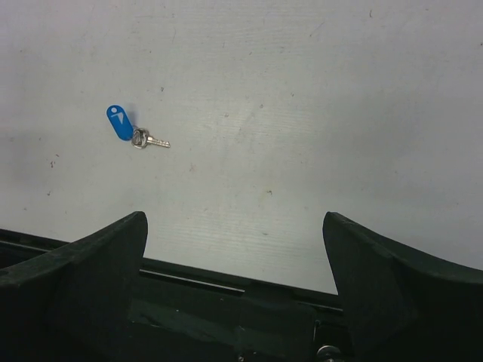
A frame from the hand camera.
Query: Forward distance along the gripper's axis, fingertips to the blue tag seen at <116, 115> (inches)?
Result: 8.5 in in the pointing direction.
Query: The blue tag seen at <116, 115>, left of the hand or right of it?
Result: The blue tag seen at <116, 115>? left.
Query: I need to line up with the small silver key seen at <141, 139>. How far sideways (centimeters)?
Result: I'd say 12.5 cm left.
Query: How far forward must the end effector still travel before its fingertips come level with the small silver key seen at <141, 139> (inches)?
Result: 8.2 in more.
